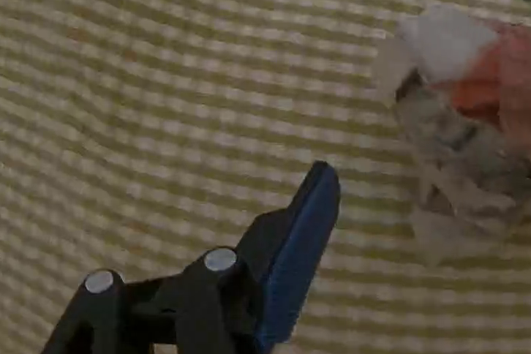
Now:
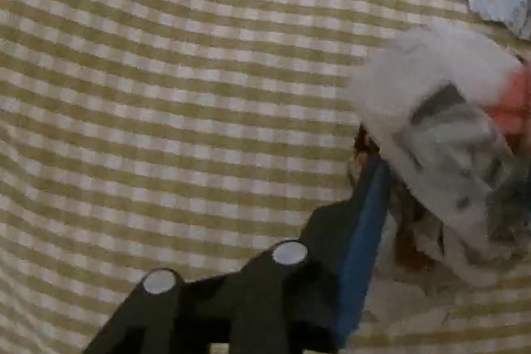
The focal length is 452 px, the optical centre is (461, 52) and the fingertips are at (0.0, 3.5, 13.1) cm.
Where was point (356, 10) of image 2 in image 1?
out of view
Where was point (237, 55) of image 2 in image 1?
[296, 18]
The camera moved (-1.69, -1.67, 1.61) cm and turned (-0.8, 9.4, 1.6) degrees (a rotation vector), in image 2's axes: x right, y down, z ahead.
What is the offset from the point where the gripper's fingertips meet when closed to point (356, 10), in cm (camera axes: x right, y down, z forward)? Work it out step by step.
Match in image 1: out of view, so can't triangulate
Depth by eye ≈ 19.2 cm
Right of the camera = (x − centre x) × depth / focal length = (356 − 461) × 19.2 / 452 = -4.5 cm
Down from the camera = (y − centre y) × depth / focal length = (10 − 52) × 19.2 / 452 = -1.8 cm
Offset = (right, down, depth) − fingertips = (-4.5, -1.8, 19.2) − (0.0, 3.5, 13.1) = (-4.5, -5.3, 6.1) cm
If I closed now, would that point be between the fingertips? no
